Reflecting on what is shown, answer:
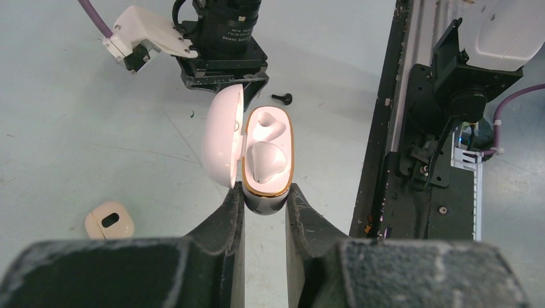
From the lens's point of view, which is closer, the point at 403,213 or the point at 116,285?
the point at 116,285

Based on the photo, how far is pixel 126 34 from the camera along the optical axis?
0.822 feet

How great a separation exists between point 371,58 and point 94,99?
43.3 centimetres

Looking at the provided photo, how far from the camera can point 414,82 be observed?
427 millimetres

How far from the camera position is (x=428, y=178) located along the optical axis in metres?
0.36

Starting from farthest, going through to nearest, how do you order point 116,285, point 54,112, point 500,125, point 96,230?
point 500,125, point 54,112, point 96,230, point 116,285

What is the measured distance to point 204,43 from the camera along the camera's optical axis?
0.919 ft

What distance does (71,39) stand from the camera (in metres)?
0.44

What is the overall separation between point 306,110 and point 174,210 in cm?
22.7

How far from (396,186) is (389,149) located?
0.06 meters

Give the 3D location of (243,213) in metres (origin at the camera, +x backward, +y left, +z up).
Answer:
(-0.099, 0.011, -0.021)

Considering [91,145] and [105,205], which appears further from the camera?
[91,145]

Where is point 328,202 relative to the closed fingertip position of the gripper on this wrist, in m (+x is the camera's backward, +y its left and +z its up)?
(-0.207, -0.072, -0.044)

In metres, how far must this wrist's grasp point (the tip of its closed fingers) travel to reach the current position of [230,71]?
0.19

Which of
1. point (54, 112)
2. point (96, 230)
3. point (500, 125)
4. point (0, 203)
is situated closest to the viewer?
point (96, 230)

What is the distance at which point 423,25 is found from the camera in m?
0.49

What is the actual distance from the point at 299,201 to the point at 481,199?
1.215ft

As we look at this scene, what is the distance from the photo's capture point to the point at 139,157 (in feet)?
1.20

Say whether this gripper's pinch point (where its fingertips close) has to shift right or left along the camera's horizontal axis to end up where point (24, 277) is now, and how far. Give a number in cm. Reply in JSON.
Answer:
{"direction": "left", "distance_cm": 2.6}

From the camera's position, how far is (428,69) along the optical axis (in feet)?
1.43

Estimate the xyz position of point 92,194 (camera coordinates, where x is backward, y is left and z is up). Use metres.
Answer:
(-0.343, 0.228, -0.049)

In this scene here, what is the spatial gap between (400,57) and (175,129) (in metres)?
0.39

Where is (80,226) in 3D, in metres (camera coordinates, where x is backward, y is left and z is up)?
(-0.327, 0.232, -0.086)

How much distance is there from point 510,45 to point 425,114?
0.14 metres

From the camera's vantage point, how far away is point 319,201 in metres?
0.36

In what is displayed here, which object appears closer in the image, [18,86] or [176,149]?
[176,149]

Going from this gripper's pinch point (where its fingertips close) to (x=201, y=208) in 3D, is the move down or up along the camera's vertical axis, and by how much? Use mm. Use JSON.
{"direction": "down", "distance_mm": 50}
